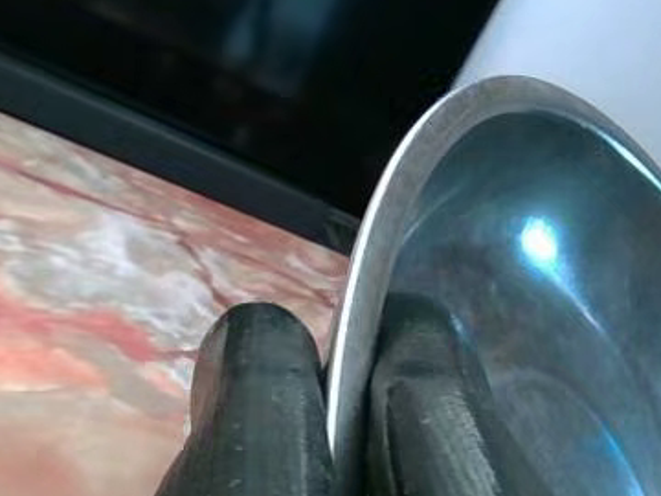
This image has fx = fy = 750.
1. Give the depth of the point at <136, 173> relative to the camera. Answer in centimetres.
Somewhere near 78.0 cm.
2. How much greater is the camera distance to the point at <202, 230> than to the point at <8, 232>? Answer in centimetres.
Just about 19.4 cm.
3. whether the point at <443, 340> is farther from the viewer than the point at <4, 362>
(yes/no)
no
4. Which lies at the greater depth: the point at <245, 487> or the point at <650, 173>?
The point at <650, 173>.
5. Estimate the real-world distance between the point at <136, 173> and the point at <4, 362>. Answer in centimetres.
Just about 42.5 cm.
